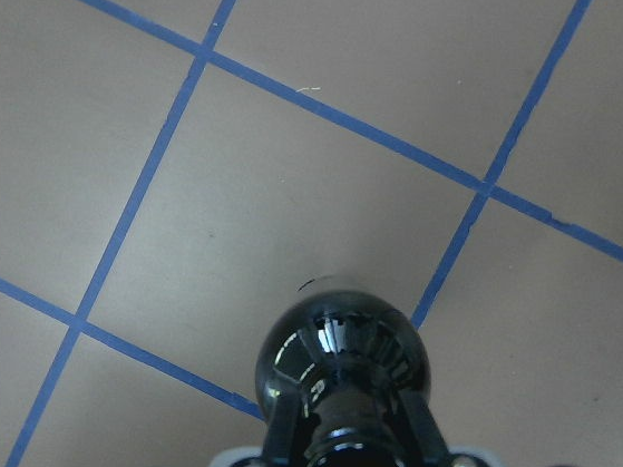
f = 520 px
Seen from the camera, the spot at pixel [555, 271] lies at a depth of 0.397m.
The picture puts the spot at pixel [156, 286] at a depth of 0.413m.
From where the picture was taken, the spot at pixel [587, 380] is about 0.401m away.
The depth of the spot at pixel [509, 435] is 0.406m.
